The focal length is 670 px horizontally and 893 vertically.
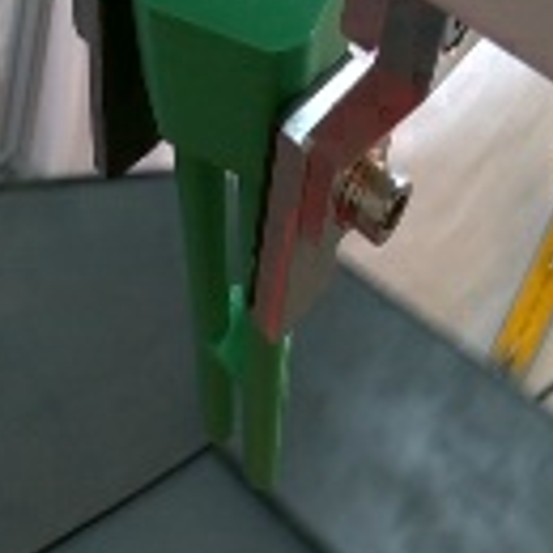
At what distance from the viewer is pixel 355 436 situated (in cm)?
65.5

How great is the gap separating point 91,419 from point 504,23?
1.639 ft

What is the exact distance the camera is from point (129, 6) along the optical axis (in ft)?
0.44

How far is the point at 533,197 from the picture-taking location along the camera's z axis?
724 mm

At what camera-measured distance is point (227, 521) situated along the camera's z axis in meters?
0.60

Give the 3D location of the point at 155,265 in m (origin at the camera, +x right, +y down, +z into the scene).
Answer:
(-0.116, -0.008, 0.629)

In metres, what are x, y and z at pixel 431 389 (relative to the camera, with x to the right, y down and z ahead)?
(0.146, 0.082, 0.669)

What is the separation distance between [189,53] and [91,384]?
1.470 ft

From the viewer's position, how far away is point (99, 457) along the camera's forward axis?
533mm

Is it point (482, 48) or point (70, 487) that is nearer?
point (70, 487)

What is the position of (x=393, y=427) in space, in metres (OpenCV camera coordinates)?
(0.109, 0.109, 0.656)

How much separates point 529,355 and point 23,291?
498 millimetres

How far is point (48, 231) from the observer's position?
526mm

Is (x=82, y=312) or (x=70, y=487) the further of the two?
(x=82, y=312)

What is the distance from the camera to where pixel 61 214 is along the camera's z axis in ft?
1.78

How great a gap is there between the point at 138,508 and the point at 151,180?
0.777 ft

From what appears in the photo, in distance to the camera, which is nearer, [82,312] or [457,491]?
[82,312]

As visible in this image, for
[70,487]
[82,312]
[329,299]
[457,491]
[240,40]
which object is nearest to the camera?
[240,40]

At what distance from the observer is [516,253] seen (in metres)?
0.74

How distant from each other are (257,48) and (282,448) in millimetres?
557

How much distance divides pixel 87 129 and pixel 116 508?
596mm

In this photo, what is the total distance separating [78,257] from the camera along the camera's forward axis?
549 mm

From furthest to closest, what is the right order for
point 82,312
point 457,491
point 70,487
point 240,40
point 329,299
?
point 329,299 > point 457,491 > point 82,312 > point 70,487 > point 240,40
